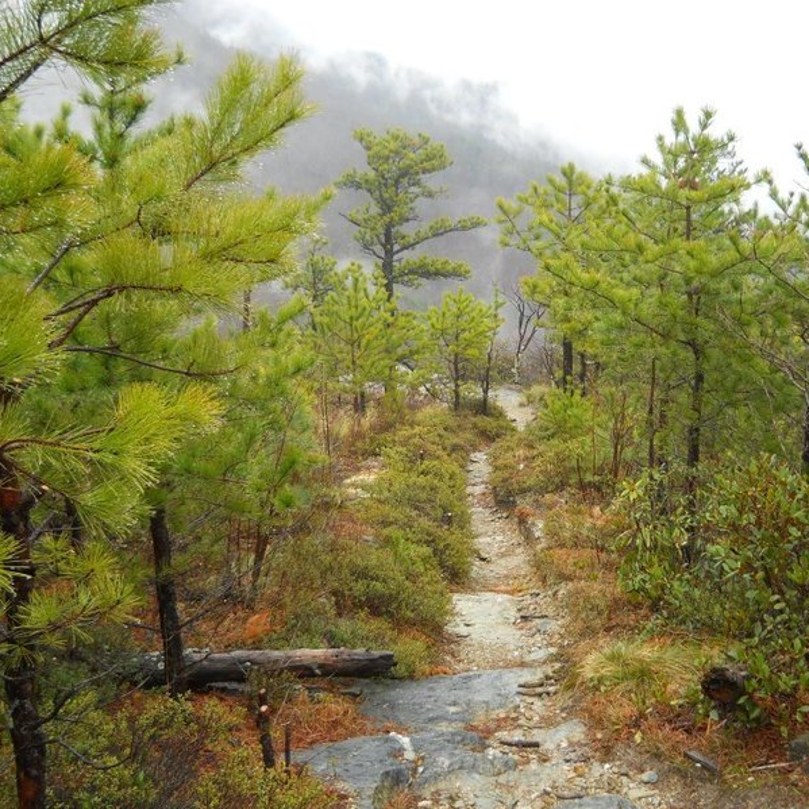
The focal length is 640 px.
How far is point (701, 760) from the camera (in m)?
4.035
